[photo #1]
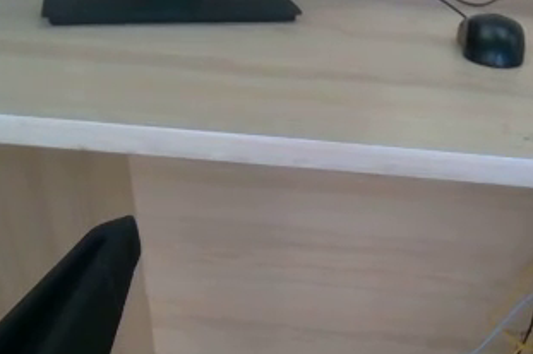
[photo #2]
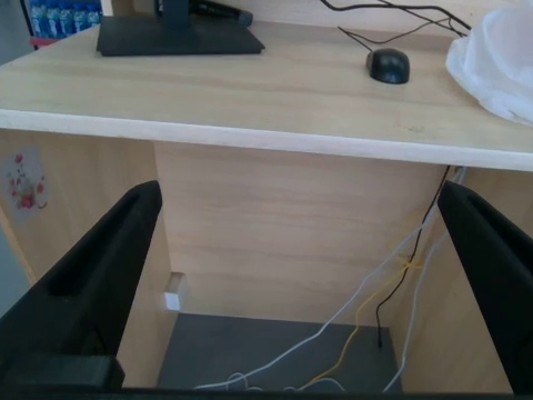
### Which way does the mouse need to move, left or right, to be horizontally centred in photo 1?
left

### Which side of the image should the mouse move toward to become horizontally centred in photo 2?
left

